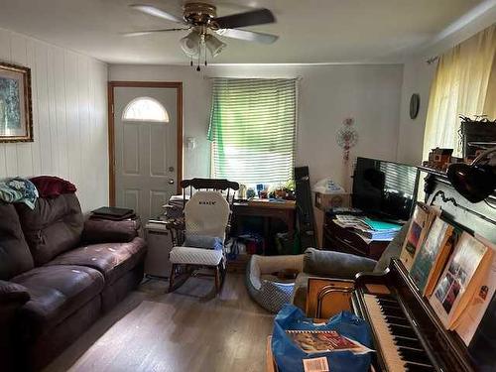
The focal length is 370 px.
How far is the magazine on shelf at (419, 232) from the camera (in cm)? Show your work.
Edges: (433, 206), (402, 264)
Actual size ≈ 30.4 cm
Size in pixels = √((433 - 402)² + (264 - 206)²) = 66 px
Depth = focal length × actual size / size in pixels = 370 × 30.4 / 66 = 170.4 cm
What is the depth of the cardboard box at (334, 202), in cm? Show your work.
Edges: (314, 201), (350, 201)
Actual size ≈ 40.4 cm
Size in pixels = 350 - 314 = 36 px
Depth = focal length × actual size / size in pixels = 370 × 40.4 / 36 = 415.2 cm
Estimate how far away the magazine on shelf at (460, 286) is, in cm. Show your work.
Edges: (487, 241), (444, 326)
Actual size ≈ 30.6 cm
Size in pixels = √((487 - 444)² + (326 - 241)²) = 95 px
Depth = focal length × actual size / size in pixels = 370 × 30.6 / 95 = 119.2 cm
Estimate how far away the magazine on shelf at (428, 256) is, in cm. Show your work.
Edges: (449, 223), (416, 287)
Actual size ≈ 28.1 cm
Size in pixels = √((449 - 416)² + (287 - 223)²) = 72 px
Depth = focal length × actual size / size in pixels = 370 × 28.1 / 72 = 144.4 cm
